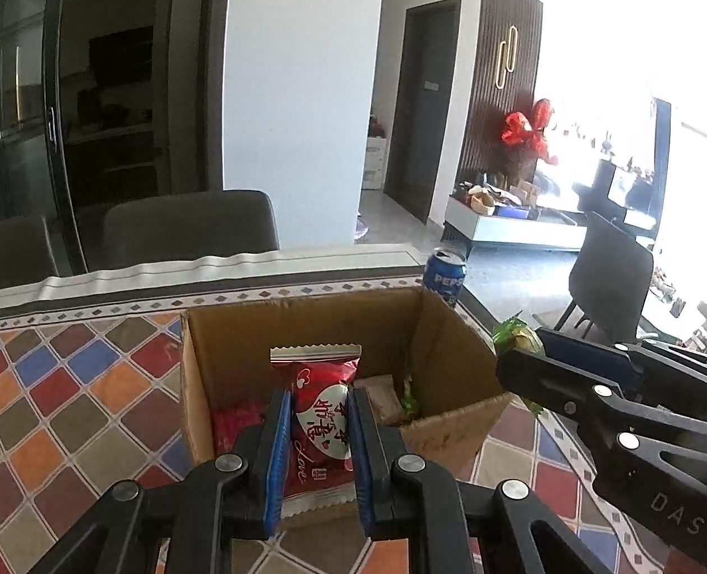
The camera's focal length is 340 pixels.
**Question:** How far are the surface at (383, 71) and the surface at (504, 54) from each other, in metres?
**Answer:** Taking depth into account, the surface at (383, 71) and the surface at (504, 54) are 1.625 m apart.

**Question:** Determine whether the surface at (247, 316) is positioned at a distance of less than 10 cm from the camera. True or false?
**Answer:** False.

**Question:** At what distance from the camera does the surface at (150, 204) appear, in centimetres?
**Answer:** The z-distance from the camera to the surface at (150, 204) is 58.9 cm.

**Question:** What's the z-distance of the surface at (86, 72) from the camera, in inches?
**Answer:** Measured from the camera, the surface at (86, 72) is 78.9 in away.

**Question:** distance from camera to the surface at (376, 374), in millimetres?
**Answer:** Along the camera's viewing axis, the surface at (376, 374) is 377 mm out.

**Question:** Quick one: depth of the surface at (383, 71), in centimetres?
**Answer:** The distance between the lens and the surface at (383, 71) is 321.6 cm.

